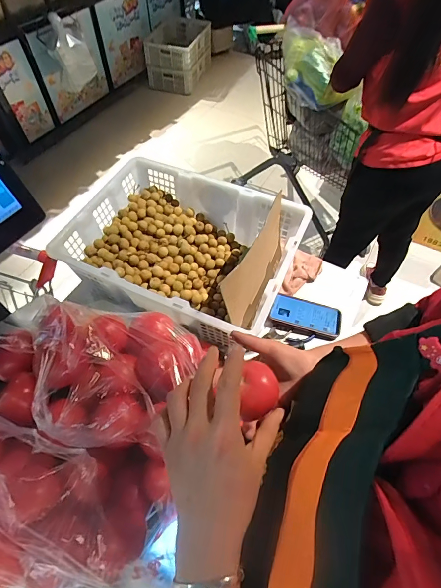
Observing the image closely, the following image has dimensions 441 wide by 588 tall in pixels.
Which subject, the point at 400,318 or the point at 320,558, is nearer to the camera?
the point at 320,558

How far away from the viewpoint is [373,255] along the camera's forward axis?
5.683 ft

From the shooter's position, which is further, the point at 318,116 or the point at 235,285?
the point at 318,116

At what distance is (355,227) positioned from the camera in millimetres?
1281

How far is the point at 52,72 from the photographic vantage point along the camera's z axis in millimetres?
2169

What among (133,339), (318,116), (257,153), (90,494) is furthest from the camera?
(257,153)

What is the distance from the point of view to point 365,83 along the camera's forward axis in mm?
894

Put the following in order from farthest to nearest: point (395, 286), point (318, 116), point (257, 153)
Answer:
1. point (257, 153)
2. point (395, 286)
3. point (318, 116)

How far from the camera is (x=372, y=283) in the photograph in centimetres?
164.2

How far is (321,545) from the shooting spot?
0.232 meters

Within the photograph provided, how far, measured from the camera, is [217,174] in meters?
2.294

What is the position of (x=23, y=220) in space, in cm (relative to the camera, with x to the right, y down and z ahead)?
(-25.2, -9.4, 43.9)

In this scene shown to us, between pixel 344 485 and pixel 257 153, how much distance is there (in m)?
2.537

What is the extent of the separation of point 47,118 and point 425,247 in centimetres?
250.9

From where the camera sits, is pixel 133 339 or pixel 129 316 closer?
pixel 133 339

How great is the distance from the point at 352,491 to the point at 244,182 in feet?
6.855

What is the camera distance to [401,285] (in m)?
1.666

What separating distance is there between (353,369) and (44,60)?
2594 mm

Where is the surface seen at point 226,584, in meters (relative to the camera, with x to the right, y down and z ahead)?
(0.005, 0.209, 0.247)

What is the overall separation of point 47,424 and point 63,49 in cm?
246.7

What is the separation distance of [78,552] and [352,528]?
262 mm

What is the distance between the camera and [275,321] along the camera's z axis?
0.779 meters

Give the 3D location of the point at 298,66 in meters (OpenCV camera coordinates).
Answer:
(0.285, -0.834, 1.263)
